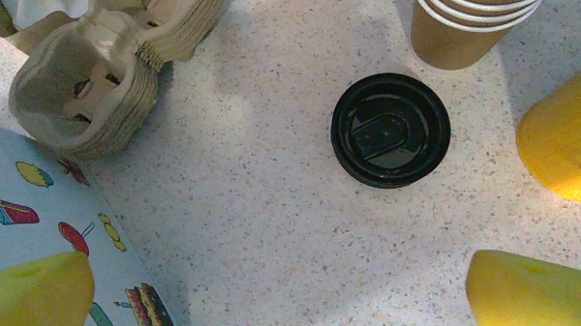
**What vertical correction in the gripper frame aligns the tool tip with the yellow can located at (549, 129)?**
down: 4.5 cm

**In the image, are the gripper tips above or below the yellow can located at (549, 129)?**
below

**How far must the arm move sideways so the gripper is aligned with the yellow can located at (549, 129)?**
right: 19.5 cm

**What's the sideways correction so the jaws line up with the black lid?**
right: 9.4 cm

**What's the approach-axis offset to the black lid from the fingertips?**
21.2 cm

